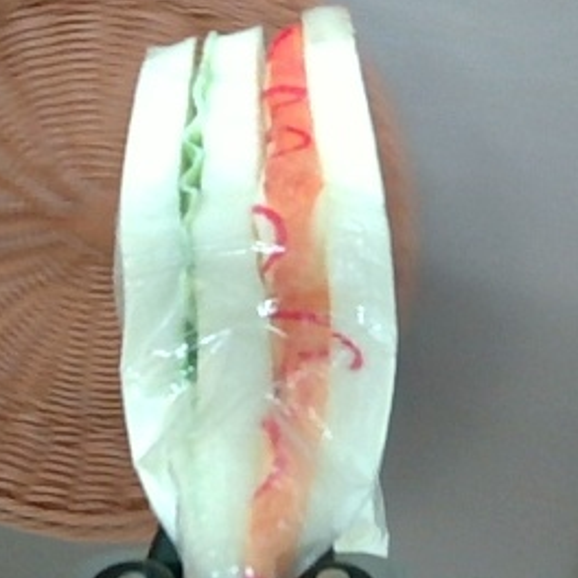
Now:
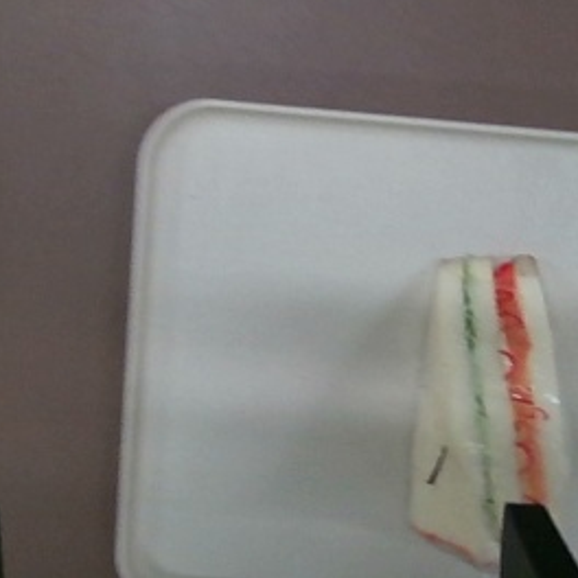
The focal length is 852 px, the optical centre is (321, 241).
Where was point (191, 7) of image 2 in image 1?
out of view
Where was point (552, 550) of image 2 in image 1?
on the gripper
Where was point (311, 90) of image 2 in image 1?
out of view
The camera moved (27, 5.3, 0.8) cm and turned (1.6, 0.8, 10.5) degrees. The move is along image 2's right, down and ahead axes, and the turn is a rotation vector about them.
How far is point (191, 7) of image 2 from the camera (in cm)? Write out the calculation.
Same point in image 1: out of view, so can't triangulate
Estimated depth: about 41.1 cm
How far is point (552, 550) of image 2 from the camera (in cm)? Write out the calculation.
Same point in image 1: it moves with the camera, so can't triangulate
Estimated depth: about 12.7 cm
